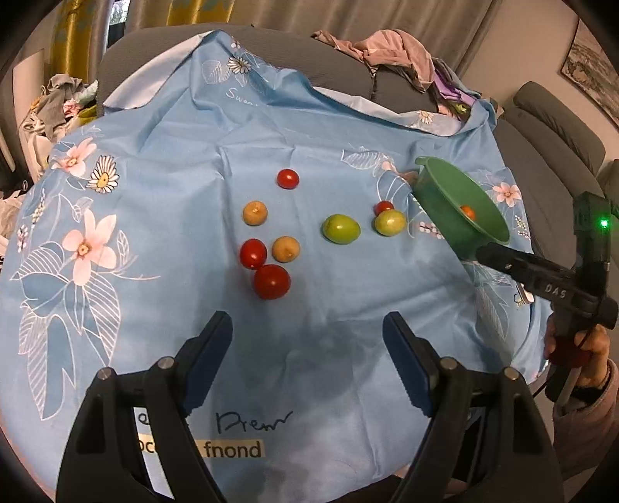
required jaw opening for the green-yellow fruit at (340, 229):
41 millimetres
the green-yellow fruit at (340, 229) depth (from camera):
254 millimetres
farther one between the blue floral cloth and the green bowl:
The green bowl
